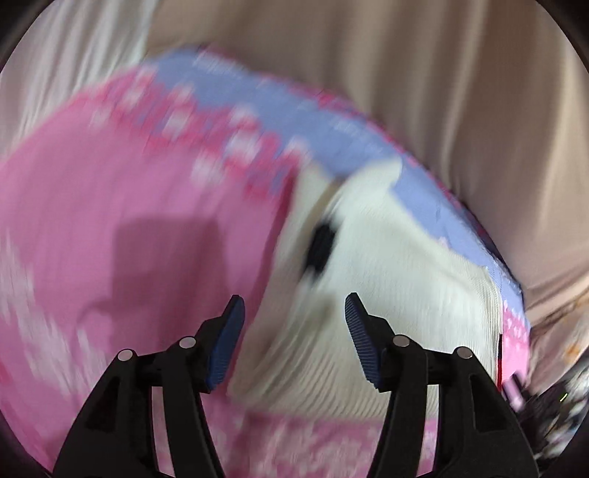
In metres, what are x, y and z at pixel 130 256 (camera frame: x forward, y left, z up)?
(0.141, 0.124, -0.012)

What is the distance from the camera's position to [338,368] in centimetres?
15.3

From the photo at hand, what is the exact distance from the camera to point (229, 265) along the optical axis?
173 millimetres

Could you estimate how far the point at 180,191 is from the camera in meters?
0.183

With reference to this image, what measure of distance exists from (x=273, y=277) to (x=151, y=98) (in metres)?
0.283

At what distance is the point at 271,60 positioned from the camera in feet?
1.186

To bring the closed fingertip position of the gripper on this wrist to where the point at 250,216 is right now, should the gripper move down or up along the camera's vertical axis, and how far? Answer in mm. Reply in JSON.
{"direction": "up", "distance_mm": 56}

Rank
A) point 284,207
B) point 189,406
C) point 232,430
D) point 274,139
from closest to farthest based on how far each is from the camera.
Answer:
point 189,406, point 232,430, point 284,207, point 274,139

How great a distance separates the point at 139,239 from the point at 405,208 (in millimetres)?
345

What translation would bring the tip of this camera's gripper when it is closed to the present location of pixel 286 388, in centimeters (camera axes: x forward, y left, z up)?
(0.4, 0.4, -6.9)

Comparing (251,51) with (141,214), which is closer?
(141,214)

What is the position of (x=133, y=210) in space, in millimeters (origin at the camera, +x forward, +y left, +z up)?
(156, 135, 25)

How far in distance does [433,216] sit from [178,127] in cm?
43.0

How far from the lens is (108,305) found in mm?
118

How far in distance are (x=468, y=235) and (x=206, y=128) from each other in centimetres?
57.1

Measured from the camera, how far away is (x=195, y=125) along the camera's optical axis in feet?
0.734

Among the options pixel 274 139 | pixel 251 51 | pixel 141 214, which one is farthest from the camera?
pixel 251 51

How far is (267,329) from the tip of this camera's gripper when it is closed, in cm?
4.0

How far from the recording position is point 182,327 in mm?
136

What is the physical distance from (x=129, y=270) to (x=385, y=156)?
42.2 centimetres

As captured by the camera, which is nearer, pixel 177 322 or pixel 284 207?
pixel 177 322

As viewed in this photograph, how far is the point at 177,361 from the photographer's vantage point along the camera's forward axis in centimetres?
6.4

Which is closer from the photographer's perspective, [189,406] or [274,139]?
[189,406]

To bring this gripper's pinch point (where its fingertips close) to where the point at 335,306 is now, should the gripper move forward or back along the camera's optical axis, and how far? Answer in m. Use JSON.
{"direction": "forward", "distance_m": 0.044}

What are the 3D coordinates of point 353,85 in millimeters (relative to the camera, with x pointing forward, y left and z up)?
(383, -129, 323)

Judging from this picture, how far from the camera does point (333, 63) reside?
0.345m

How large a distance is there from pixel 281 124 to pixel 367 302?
0.248 metres
